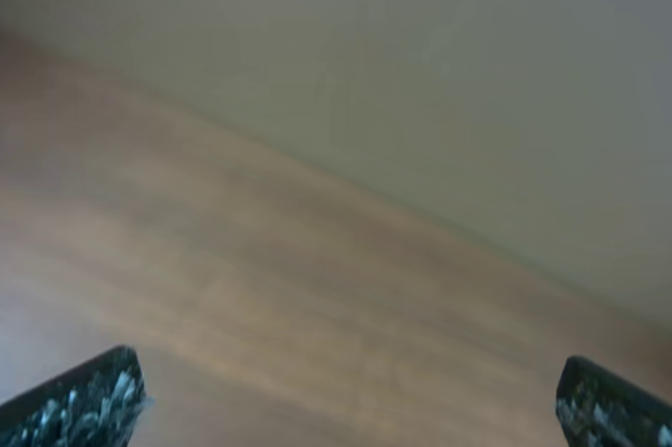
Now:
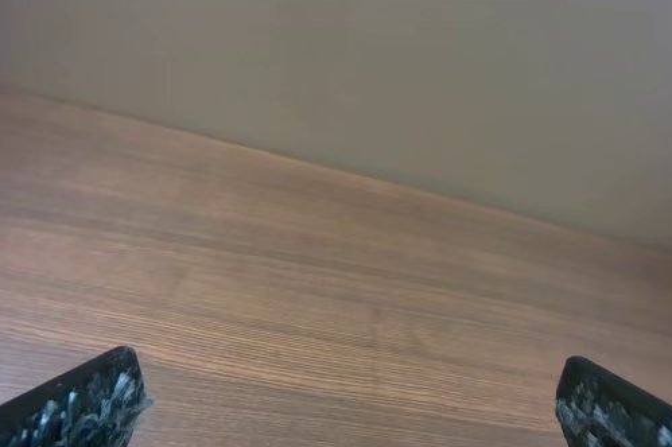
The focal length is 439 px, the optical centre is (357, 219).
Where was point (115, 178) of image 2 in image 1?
[162, 175]
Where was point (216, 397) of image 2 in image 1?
[222, 399]
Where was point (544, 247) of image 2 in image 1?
[537, 299]
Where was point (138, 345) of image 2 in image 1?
[165, 341]
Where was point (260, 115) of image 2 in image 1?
[299, 129]
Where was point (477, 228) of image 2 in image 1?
[477, 270]
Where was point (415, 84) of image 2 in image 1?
[446, 127]
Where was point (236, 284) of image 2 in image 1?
[252, 296]
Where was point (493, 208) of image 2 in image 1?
[498, 251]
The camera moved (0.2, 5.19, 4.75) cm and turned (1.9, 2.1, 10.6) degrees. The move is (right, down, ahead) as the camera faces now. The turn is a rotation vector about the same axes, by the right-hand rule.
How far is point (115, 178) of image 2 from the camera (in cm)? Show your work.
Match in image 1: (162, 175)
Lens distortion: small
With the camera's turn undone = (162, 175) rotated by (-1.9, -2.1, -10.6) degrees = (139, 228)
Shift in y = 228 - 178 = 50 px
Pixels from centre = 228 - 219 = 9 px
Depth = (focal length * move down - pixels from centre * move ahead) / shift = (439 * 5.19 - 9 * 4.75) / 50 = (2278.41 - 42.75) / 50 = 2235.66 / 50 = 44.7 cm
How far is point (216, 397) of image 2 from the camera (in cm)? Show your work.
Match in image 1: (222, 399)
Lens distortion: small
With the camera's turn undone = (222, 399) rotated by (-1.9, -2.1, -10.6) degrees = (240, 442)
Shift in y = 442 - 397 = 45 px
Pixels from centre = 442 - 219 = 223 px
Depth = (focal length * move down - pixels from centre * move ahead) / shift = (439 * 5.19 - 223 * 4.75) / 45 = (2278.41 - 1059.25) / 45 = 1219.16 / 45 = 27.1 cm
